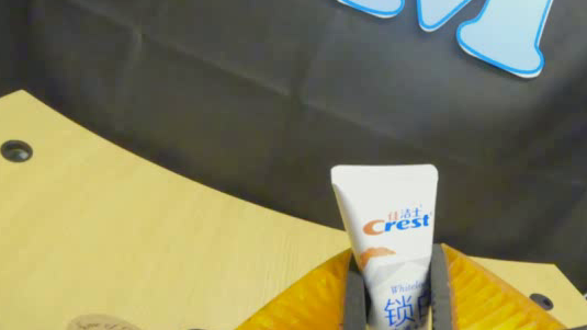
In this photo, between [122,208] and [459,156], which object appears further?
[459,156]

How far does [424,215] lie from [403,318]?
47 millimetres

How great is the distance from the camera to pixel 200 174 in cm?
71.2

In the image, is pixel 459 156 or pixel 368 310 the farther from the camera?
pixel 459 156

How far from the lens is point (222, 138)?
2.211ft

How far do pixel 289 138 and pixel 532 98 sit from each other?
0.486 meters

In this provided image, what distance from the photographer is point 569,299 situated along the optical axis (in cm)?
50.6

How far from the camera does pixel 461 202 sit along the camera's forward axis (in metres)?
0.660

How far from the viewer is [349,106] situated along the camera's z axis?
2.035 feet

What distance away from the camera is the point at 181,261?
43.8 centimetres

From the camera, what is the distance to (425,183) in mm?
111

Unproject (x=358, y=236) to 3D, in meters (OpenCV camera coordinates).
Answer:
(0.021, 0.028, 0.116)

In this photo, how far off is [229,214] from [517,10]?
658 mm

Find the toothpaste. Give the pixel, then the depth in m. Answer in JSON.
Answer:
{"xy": [388, 261], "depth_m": 0.115}

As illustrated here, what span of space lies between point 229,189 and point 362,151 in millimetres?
286

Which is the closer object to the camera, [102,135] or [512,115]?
[512,115]

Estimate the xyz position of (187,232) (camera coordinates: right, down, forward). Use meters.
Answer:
(-0.161, 0.118, 0.493)

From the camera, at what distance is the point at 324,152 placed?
66.3 cm

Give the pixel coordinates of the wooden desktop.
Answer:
(23, 217)
